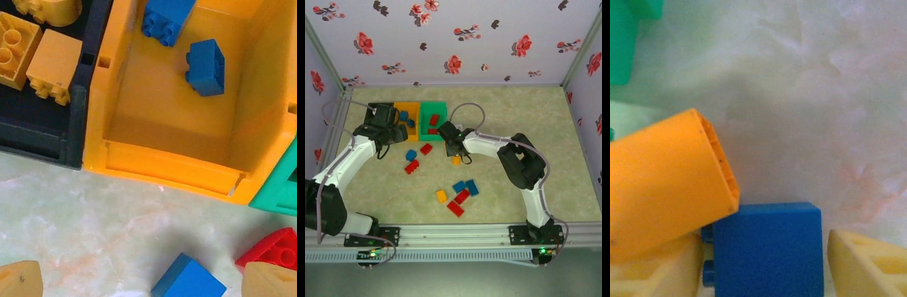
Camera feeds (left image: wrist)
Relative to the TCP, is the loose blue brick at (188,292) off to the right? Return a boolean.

true

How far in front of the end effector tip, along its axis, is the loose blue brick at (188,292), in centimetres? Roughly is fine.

approximately 6 centimetres

